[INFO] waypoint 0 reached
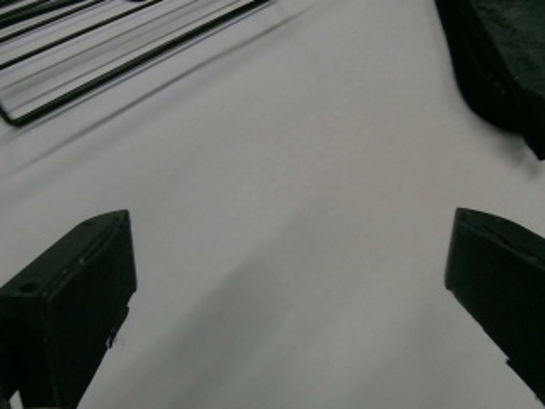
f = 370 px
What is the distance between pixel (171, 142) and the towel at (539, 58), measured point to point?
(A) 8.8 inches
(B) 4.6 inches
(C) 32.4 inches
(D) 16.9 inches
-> (A)
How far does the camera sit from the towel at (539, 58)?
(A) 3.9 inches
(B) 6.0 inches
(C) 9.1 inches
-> (C)
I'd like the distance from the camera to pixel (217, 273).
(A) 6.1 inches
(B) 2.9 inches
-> (A)
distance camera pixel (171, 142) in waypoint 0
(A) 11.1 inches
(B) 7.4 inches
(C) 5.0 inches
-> (B)
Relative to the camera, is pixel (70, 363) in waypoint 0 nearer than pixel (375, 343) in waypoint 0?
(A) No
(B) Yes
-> (B)
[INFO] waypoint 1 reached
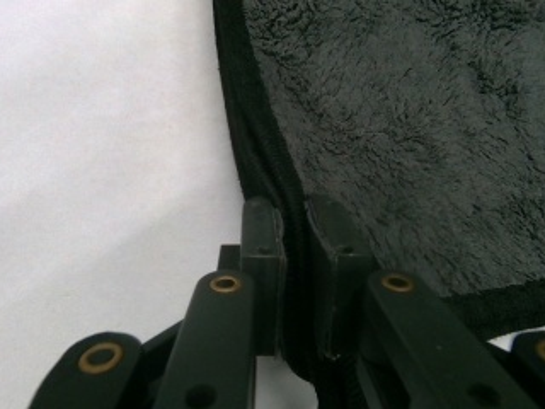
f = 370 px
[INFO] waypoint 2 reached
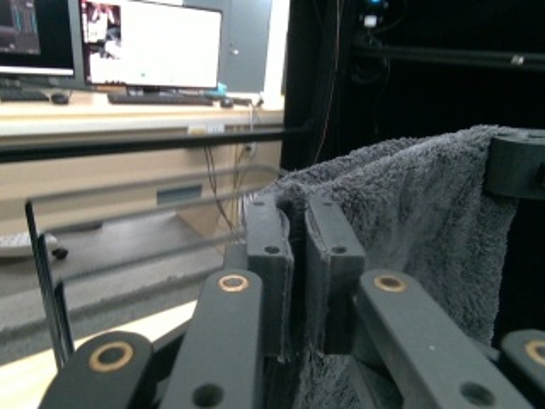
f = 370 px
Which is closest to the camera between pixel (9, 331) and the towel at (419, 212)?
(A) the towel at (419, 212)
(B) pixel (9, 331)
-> (A)
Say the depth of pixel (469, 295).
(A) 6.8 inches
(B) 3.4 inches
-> (A)
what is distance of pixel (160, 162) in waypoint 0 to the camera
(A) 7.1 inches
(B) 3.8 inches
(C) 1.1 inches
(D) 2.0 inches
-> (A)
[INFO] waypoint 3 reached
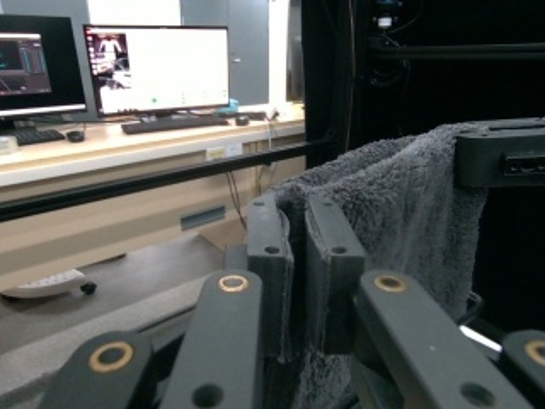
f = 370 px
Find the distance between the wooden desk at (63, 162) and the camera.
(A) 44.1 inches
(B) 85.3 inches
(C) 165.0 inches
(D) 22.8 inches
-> (A)
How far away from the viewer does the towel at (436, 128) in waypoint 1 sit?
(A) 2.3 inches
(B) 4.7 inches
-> (B)
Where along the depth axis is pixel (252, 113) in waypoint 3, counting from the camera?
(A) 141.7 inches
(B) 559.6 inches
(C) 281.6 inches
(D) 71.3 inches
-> (D)
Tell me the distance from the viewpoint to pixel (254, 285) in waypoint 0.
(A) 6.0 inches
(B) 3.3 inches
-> (A)
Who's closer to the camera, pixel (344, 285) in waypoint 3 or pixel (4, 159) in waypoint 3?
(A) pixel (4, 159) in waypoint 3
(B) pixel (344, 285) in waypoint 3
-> (B)
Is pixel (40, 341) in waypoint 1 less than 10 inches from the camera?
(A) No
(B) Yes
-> (B)
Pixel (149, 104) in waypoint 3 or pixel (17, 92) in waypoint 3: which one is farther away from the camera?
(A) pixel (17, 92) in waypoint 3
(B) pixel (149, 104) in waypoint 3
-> (B)
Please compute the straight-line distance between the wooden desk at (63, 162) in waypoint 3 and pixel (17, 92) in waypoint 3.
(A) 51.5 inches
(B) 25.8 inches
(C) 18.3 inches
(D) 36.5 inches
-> (C)
